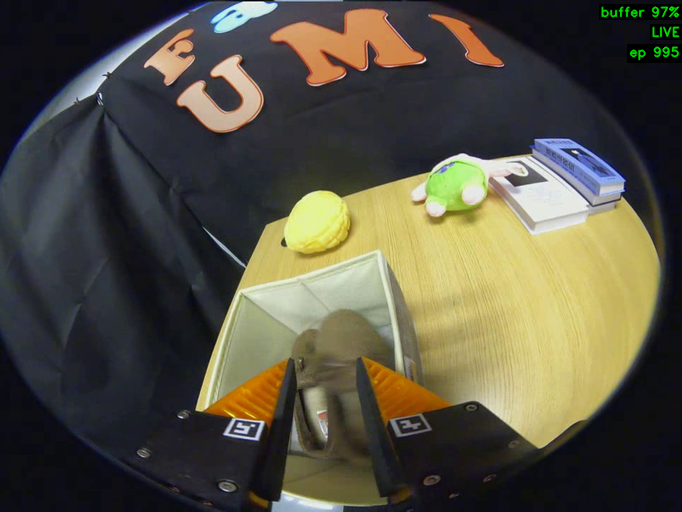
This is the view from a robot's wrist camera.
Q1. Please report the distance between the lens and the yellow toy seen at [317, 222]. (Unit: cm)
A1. About 48.7 cm

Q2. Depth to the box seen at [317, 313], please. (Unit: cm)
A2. About 29.3 cm

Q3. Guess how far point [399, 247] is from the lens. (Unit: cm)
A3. About 46.3 cm

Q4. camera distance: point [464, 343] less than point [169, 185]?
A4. Yes

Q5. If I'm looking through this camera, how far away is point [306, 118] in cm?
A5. About 59.5 cm

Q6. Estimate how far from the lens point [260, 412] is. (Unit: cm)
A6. About 7.7 cm

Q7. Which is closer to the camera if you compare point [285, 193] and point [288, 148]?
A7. Point [288, 148]

